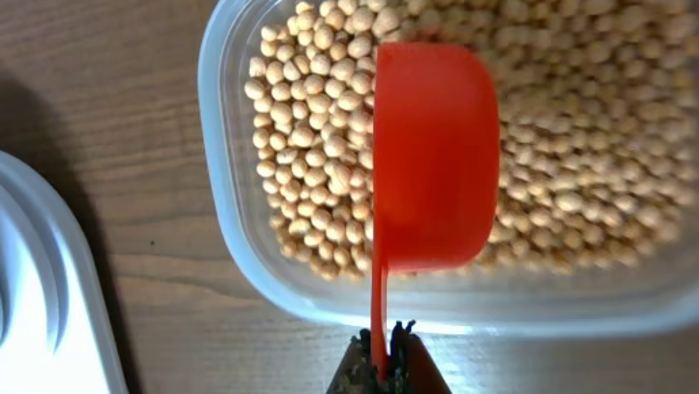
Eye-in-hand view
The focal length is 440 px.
- how far away is the spot at (183, 208) from the camera in this shot
Roughly is fine.
- Roughly 24 centimetres.
- Tell me the distance from the viewpoint to the spot at (512, 299). Roughly is fine.
- Around 13 centimetres.
- How far is the spot at (284, 146) from me, looking through this camera? Roughly is fine.
- 15 centimetres.
- Work out how far the spot at (401, 292) is from the camera's viewpoint. Roughly is fine.
- Depth: 14 centimetres.
- Does the spot at (192, 321) fall at a range of less than 20 centimetres from the camera? Answer yes or no.
- No.
- Quick check: how far is the spot at (512, 299) from the spot at (258, 256)? Roughly is fine.
- Approximately 8 centimetres.
- Depth of the spot at (363, 207) from the viewer? Roughly is fine.
- Around 15 centimetres.
